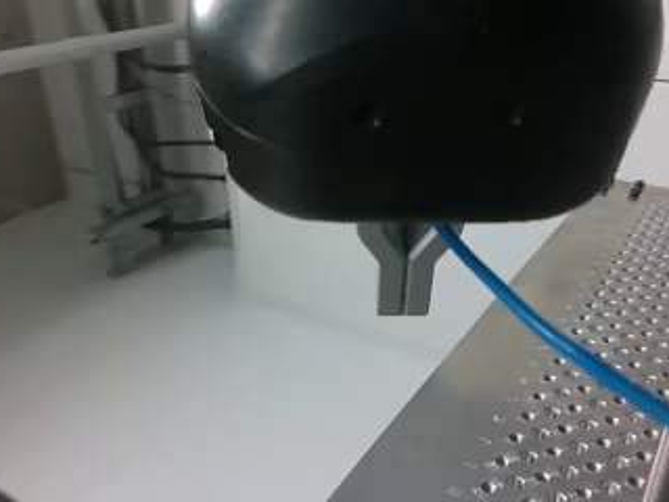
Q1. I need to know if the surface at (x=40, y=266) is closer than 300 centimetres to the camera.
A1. Yes.

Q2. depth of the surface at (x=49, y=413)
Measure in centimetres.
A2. ~140.2 centimetres.

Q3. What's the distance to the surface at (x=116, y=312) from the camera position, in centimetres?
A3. ~177.7 centimetres.

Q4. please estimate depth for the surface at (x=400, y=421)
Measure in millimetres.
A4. ~346 millimetres.

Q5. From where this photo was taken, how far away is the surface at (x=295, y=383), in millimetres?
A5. ~1462 millimetres.

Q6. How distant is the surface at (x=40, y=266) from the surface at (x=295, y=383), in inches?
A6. ~41.3 inches.

